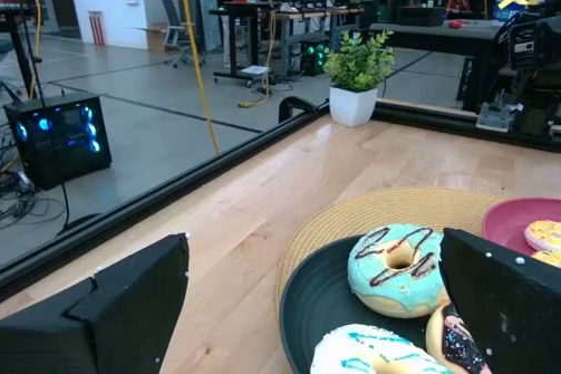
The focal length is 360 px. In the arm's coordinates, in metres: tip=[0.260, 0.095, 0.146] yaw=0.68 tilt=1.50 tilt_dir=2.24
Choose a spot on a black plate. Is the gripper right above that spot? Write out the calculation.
Black plate: pixel (321, 306)
Where the gripper would land: below the image
Gap right in the image ≈ 0.028 m
Gap up in the image ≈ 0.117 m
Image right, in the arm's axes = (cos(yaw), sin(yaw)) = (cos(0.68), sin(0.68)) = (0.778, 0.629)
Image up, in the arm's axes = (-sin(yaw), cos(yaw)) = (-0.629, 0.778)
Move = gap right × image right + gap up × image up = 0.028 × (0.778, 0.629) + 0.117 × (-0.629, 0.778) = (-0.052, 0.109) m
New position = tip + move = (0.260, 0.095) + (-0.052, 0.109) = (0.208, 0.204) m
Distance to move = √((-0.052)² + 0.109²) = 0.121 m
Lined up (within 0.02 m)? 0.121 ≥ 0.02, so no
